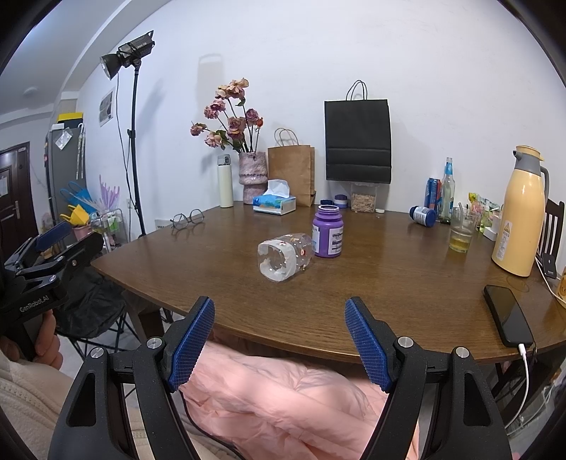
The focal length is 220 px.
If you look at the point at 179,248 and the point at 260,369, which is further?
the point at 179,248

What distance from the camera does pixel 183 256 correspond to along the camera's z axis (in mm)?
468

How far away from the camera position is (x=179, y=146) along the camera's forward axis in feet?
3.838

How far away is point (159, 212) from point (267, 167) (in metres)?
0.956

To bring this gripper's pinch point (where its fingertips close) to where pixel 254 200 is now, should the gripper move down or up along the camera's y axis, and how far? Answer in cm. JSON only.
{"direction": "up", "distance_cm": 19.1}

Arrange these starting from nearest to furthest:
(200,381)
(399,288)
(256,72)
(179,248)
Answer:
(200,381) < (399,288) < (179,248) < (256,72)

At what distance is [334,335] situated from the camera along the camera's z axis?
0.240 m

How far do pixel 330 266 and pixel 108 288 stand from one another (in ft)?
3.866

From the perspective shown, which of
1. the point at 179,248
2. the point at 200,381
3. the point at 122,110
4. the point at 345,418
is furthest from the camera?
the point at 122,110

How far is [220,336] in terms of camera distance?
383 millimetres

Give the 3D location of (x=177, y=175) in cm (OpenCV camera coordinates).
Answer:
(-66.2, -41.6, 124.9)

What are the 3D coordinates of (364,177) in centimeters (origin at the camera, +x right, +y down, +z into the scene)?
(31.9, -23.5, 75.1)

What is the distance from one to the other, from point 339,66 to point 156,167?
1309 millimetres

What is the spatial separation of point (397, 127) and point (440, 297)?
2.517 ft

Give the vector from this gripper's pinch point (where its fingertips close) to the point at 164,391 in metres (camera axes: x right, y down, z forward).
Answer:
(-0.037, 0.010, -0.081)

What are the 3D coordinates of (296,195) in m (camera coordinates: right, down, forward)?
(0.073, -0.192, 0.937)

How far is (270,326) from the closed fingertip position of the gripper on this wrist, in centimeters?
15.2

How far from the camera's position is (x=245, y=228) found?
2.149 feet

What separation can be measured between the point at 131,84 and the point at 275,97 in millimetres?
1400

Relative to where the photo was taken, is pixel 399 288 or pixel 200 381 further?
pixel 399 288

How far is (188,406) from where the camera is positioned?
0.235m

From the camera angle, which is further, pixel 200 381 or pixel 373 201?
pixel 373 201

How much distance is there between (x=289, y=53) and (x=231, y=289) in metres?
1.072

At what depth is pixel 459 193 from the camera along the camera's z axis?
71.3cm

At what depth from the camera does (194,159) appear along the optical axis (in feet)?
3.818

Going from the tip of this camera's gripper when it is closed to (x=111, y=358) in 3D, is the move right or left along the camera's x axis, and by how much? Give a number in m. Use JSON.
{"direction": "left", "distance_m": 0.070}

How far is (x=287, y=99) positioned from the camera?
0.861m
